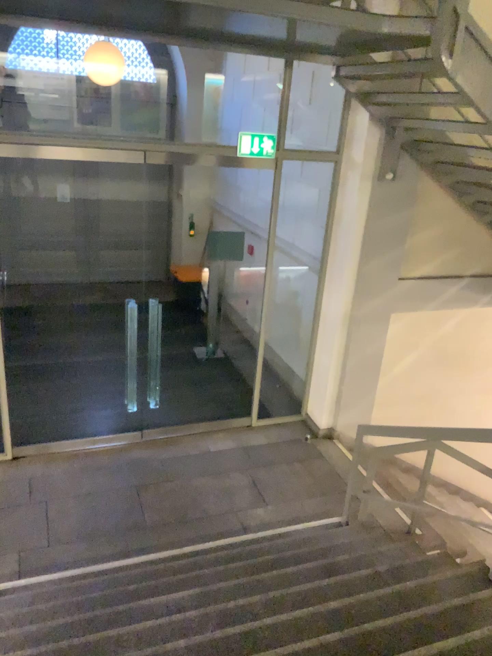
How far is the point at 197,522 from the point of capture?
4.55 meters

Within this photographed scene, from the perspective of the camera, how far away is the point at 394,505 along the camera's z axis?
186 inches

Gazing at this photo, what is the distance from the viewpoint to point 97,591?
3330 mm

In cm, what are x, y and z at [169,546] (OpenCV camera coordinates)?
(-58, 171, 417)

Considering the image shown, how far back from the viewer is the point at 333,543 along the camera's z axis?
3.83 metres

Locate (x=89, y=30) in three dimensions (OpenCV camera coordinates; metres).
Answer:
(-1.07, -1.99, 3.77)

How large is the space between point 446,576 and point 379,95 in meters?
3.50

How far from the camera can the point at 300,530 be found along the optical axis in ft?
13.9

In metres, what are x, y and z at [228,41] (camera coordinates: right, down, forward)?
(-0.12, -2.06, 4.03)

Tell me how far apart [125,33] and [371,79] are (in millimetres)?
1848

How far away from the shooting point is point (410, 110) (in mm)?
4414

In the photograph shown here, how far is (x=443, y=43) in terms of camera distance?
321 centimetres

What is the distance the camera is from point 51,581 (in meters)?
3.61

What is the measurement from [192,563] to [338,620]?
1.35 meters

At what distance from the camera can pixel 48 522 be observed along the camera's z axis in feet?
14.7
